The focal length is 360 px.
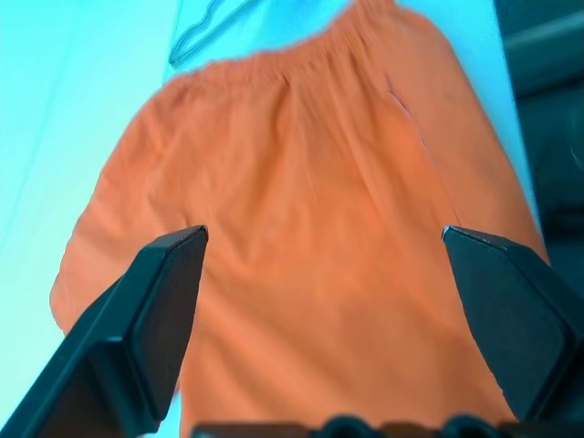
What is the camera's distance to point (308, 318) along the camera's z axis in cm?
23.3

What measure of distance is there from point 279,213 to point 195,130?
13.5 centimetres

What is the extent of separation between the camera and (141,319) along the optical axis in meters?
0.06

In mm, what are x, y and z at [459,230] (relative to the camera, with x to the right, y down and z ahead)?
(46, 3, 100)

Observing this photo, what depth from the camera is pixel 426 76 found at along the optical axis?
0.22 metres

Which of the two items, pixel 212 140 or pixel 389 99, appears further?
pixel 212 140

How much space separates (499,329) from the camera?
7.9cm

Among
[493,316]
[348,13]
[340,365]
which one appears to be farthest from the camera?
[348,13]

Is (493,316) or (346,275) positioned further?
(346,275)

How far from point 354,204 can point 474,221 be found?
0.08 metres

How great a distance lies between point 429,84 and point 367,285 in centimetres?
12.8

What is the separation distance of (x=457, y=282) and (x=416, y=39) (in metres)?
0.20

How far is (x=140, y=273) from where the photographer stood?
0.234ft

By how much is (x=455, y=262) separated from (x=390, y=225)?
0.11 meters

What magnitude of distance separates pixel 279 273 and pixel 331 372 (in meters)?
0.08

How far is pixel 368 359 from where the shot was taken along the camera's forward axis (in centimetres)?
19.9

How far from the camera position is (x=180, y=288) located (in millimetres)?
81

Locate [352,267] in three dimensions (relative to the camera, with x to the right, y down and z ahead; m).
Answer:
(0.037, 0.030, 0.225)

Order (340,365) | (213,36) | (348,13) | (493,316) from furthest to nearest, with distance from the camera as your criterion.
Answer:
(213,36), (348,13), (340,365), (493,316)

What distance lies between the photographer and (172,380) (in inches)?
3.05

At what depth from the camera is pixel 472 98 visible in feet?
0.68

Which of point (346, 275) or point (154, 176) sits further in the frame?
point (154, 176)

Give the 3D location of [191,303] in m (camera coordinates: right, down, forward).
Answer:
(-0.026, 0.021, 0.091)
